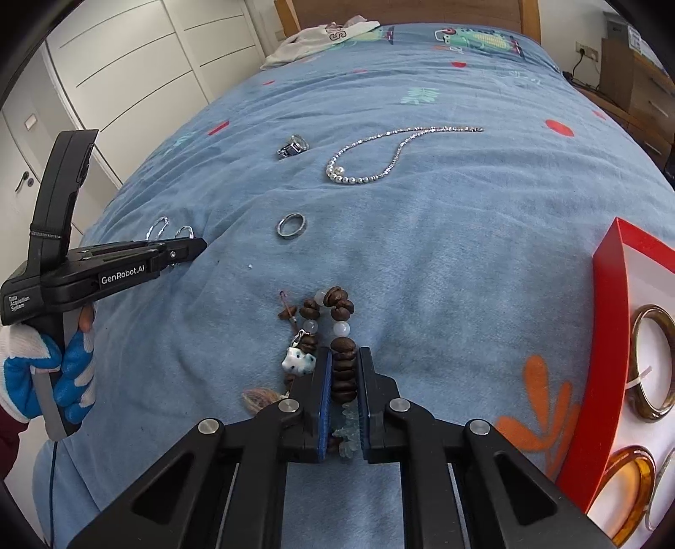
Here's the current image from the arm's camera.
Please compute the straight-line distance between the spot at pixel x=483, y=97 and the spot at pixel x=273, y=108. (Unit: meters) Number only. 0.336
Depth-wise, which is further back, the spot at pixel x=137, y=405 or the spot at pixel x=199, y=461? spot at pixel x=137, y=405
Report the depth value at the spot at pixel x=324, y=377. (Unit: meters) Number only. 0.092
